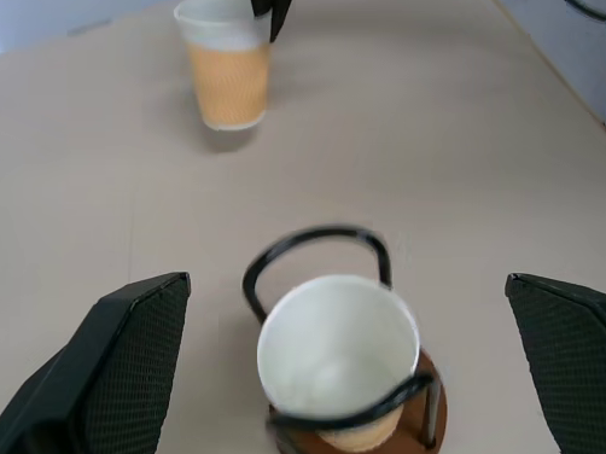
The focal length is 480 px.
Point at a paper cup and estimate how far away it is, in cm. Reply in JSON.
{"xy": [227, 41], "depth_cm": 36.7}
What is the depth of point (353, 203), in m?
0.369
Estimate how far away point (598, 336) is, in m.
0.073
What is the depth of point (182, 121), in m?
0.471
